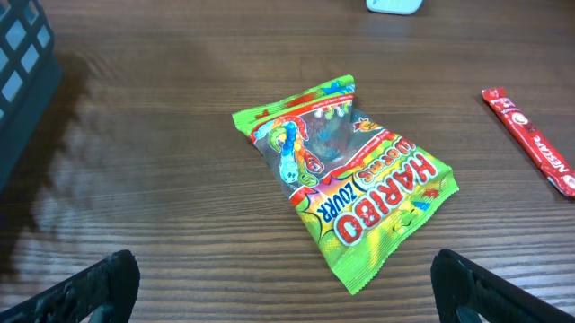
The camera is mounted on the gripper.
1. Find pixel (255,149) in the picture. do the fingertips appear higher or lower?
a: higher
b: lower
b: lower
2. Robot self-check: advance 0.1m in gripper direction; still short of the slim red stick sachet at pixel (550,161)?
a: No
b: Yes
b: Yes
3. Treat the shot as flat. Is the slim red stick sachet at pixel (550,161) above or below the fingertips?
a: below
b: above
b: above
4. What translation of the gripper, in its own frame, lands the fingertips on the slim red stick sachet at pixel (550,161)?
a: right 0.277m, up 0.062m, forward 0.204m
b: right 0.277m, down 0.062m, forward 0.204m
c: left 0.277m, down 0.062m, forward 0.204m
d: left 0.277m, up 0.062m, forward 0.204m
b: right 0.277m, down 0.062m, forward 0.204m
